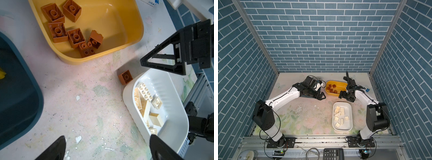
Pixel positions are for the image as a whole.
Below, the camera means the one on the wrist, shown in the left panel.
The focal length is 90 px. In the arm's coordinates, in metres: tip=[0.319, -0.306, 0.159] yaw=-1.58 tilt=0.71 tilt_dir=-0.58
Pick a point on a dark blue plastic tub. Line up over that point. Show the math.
Dark blue plastic tub: at (9, 96)
Spot straight below the gripper: (82, 113)
Gap right in the image ≈ -0.138 m
Gap up in the image ≈ 0.041 m
Image right, in the arm's axes = (cos(yaw), sin(yaw)) = (cos(-1.58), sin(-1.58)) = (-0.009, -1.000)
Image up, in the arm's axes = (-sin(yaw), cos(yaw)) = (1.000, -0.009)
Move = gap right · image right + gap up · image up = -0.138 · (-0.009, -1.000) + 0.041 · (1.000, -0.009) = (0.042, 0.138) m
New position = tip + move = (0.319, -0.306) + (0.042, 0.138) = (0.361, -0.168) m
Distance to move = √(0.042² + 0.138²) = 0.144 m
Lined up before the move (within 0.02 m)? 0.144 ≥ 0.02, so no
